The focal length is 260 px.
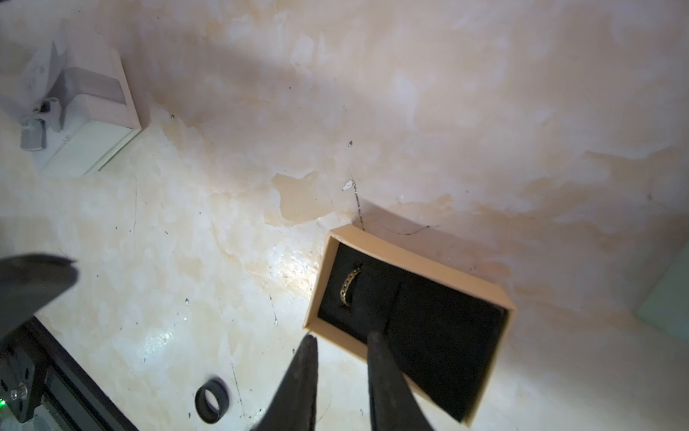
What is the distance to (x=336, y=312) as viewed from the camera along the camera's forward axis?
0.131m

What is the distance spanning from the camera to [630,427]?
10.8 cm

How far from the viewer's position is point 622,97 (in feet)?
0.333

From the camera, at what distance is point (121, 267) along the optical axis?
8.35 inches

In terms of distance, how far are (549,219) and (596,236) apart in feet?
0.056

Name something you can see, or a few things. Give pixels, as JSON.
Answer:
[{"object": "lift-off lid box", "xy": [417, 259]}]

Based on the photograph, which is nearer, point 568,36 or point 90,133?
point 568,36

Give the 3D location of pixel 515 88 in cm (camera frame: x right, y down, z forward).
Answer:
(7.7, -5.3, 11.3)

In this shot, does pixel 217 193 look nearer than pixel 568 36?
No

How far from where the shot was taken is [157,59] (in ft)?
0.613

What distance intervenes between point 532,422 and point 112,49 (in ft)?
1.122

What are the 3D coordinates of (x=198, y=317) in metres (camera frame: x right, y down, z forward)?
(-0.104, 0.067, 0.186)

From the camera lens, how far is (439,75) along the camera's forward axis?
0.123 meters

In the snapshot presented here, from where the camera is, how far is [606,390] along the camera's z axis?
0.110 meters

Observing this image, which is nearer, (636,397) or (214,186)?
(636,397)

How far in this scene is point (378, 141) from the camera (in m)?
0.135

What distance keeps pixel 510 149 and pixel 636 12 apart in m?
0.063

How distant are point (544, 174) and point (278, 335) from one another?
16.2 centimetres
